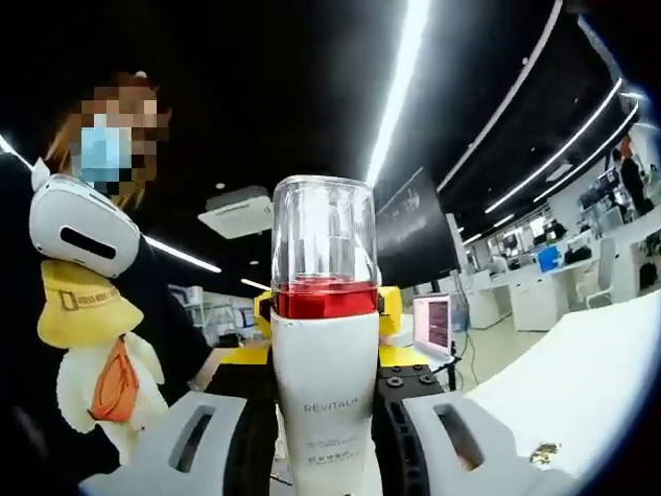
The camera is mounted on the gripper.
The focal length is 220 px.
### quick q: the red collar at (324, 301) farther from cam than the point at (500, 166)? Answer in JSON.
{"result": false}

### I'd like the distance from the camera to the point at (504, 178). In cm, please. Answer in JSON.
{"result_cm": 340.0}

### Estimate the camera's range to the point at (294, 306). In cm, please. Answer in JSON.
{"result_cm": 7.4}

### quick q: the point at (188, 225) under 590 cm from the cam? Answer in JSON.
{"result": true}

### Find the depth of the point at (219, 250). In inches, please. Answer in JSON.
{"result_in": 156.4}

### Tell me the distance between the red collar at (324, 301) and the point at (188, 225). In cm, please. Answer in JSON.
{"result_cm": 357.4}

